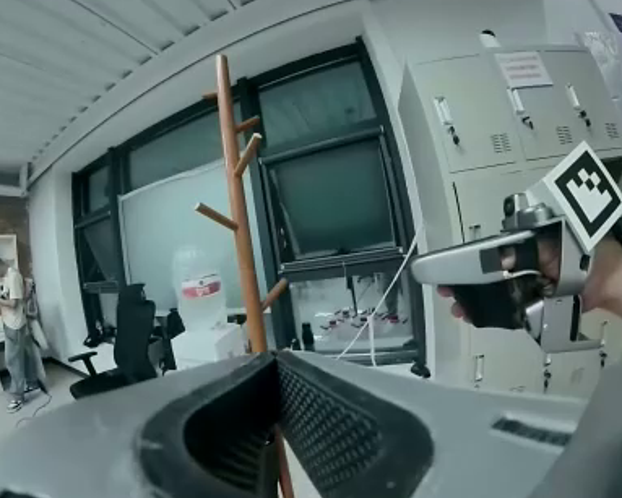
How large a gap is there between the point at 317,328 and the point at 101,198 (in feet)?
9.570

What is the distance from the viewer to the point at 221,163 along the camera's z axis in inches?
71.43

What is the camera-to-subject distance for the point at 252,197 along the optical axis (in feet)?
5.823

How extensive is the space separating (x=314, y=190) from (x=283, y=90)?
2.962ft

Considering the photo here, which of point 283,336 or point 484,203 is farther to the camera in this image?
point 283,336

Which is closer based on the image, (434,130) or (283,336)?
(434,130)

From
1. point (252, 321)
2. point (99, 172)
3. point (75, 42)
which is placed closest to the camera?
point (252, 321)

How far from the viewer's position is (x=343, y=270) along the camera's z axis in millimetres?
1583

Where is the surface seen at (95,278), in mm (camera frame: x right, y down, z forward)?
(-2648, 416, 2333)

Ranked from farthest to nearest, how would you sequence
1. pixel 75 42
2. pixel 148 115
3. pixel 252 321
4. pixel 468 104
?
pixel 148 115 → pixel 75 42 → pixel 468 104 → pixel 252 321

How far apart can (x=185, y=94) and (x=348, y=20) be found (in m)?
1.398

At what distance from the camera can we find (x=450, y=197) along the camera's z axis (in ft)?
2.557

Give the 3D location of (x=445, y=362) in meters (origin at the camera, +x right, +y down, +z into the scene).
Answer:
(0.616, 0.510, 1.023)

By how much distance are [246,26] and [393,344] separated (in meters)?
2.524

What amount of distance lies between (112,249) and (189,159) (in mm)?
1423

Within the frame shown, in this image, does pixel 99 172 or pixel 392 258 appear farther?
pixel 99 172

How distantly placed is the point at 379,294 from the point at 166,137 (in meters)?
2.408

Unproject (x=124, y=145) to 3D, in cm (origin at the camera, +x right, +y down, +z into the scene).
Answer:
(-199.5, -112.9, 203.8)

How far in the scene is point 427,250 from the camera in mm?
1208

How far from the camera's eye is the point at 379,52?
1.178 meters

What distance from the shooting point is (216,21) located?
126.6 centimetres

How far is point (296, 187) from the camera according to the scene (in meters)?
1.777

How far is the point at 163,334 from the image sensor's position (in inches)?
78.10
